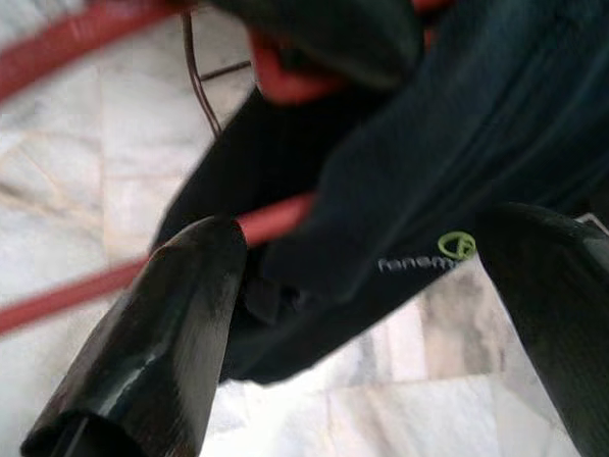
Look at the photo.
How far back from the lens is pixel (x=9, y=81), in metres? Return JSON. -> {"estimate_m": 0.081}
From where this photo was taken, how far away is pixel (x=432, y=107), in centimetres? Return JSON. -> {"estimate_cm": 9.8}
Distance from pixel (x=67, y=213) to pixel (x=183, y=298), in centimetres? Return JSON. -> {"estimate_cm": 85.0}
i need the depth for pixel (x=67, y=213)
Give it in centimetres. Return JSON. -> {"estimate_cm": 78.6}
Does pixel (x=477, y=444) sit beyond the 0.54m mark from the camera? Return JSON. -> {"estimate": true}
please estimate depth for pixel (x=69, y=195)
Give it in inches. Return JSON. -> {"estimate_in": 31.6}
